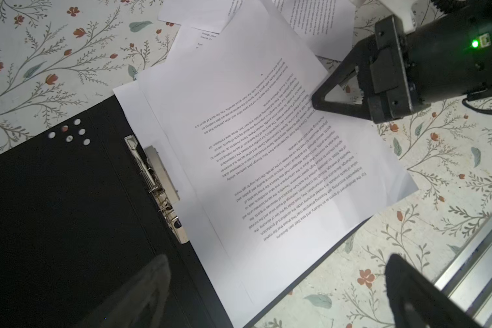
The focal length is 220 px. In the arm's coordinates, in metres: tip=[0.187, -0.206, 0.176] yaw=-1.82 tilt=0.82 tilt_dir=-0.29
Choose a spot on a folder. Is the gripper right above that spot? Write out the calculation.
Folder: pixel (48, 210)
Where the gripper would land: (267, 244)
Error right in the picture ≈ -0.243 m
Error up in the picture ≈ 0.034 m
Picture right, in the arm's axes = (cos(yaw), sin(yaw)) = (cos(-1.82), sin(-1.82)) = (-0.247, -0.969)
Picture up, in the arm's axes = (-sin(yaw), cos(yaw)) = (0.969, -0.247)
Move = error right × picture right + error up × picture up = -0.243 × (-0.247, -0.969) + 0.034 × (0.969, -0.247) = (0.093, 0.227) m
Target = tip + move = (0.187, -0.206) + (0.093, 0.227) = (0.280, 0.021) m
Length of the move = √(0.093² + 0.227²) = 0.245 m
Lined up (within 0.02 m)? 0.245 ≥ 0.02, so no
